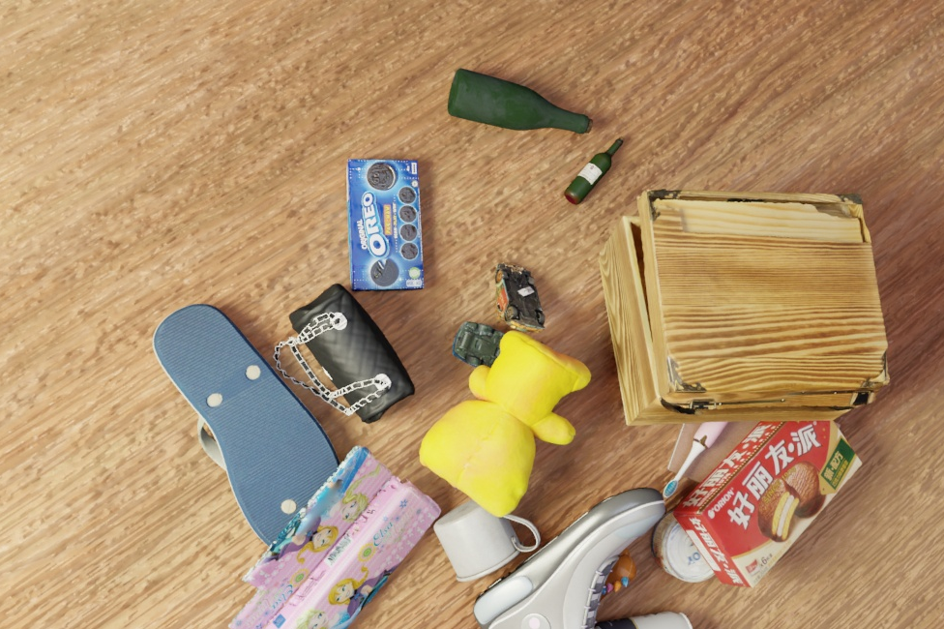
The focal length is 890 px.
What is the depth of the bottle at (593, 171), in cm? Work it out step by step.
Edge pixels: (621, 138), (568, 201)
Actual span across the view ≈ 10.1 cm
Span in the image = √((621 - 568)² + (201 - 138)²) = 82 px
Distance from the camera = focal length · actual span / span in the image = 890 · 10.1 / 82 = 109.6 cm
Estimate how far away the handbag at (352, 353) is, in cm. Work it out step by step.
Edge pixels: (315, 298), (393, 405)
Actual span across the view ≈ 14.2 cm
Span in the image = √((393 - 315)² + (405 - 298)²) = 132 px
Distance from the camera = focal length · actual span / span in the image = 890 · 14.2 / 132 = 95.7 cm
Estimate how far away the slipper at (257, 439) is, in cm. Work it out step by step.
Edge pixels: (188, 305), (300, 509)
Actual span across the view ≈ 25.1 cm
Span in the image = √((300 - 188)² + (509 - 305)²) = 233 px
Distance from the camera = focal length · actual span / span in the image = 890 · 25.1 / 233 = 95.9 cm
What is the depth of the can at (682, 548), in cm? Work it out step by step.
Edge pixels: (663, 517), (706, 580)
Actual span across the view ≈ 9.4 cm
Span in the image = √((706 - 663)² + (580 - 517)²) = 76 px
Distance from the camera = focal length · actual span / span in the image = 890 · 9.4 / 76 = 110.1 cm
